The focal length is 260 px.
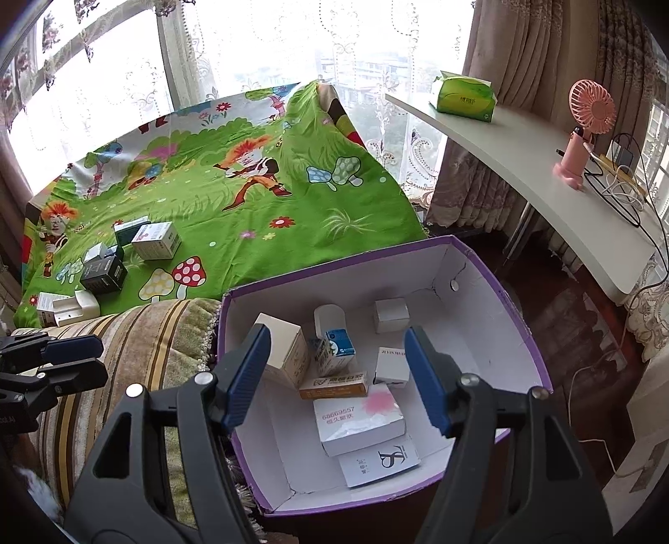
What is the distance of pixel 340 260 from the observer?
29.5cm

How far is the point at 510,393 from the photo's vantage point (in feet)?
0.214

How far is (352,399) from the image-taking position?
0.261 meters

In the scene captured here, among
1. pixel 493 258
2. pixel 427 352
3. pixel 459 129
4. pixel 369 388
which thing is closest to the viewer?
pixel 427 352

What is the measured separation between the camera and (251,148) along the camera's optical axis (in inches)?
20.82

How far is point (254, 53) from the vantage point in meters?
0.529

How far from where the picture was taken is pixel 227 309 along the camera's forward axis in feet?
0.866

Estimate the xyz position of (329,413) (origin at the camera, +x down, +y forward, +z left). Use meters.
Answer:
(0.168, 0.246, 0.010)

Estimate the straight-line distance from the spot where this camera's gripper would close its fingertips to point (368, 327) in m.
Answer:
0.236

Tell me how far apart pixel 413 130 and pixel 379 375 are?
876 mm

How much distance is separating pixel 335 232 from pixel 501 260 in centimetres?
67.0

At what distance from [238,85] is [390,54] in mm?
461

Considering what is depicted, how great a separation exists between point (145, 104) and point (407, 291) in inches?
35.26

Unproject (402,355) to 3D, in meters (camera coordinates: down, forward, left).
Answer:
(0.115, 0.289, -0.076)

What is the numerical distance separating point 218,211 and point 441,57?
0.797 metres

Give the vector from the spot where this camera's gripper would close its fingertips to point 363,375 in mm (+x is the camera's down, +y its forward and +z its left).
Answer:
(96, 144, -28)

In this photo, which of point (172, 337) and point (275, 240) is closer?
point (172, 337)

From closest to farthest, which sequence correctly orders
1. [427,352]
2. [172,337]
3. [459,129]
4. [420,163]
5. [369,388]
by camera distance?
[427,352]
[172,337]
[369,388]
[459,129]
[420,163]

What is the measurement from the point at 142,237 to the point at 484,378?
53.0 centimetres

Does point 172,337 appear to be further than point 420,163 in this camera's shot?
No

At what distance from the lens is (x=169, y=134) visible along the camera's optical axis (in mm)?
552

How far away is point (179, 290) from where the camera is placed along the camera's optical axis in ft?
0.931

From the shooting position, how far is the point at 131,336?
0.549 feet

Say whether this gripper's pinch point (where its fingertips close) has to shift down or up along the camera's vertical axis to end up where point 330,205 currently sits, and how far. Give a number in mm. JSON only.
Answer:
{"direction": "up", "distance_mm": 113}

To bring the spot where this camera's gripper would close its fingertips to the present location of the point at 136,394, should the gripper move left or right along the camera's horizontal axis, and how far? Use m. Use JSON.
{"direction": "left", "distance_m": 0.067}

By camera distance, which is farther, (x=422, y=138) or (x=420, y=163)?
(x=420, y=163)

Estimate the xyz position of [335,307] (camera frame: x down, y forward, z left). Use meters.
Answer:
(0.062, 0.334, 0.005)
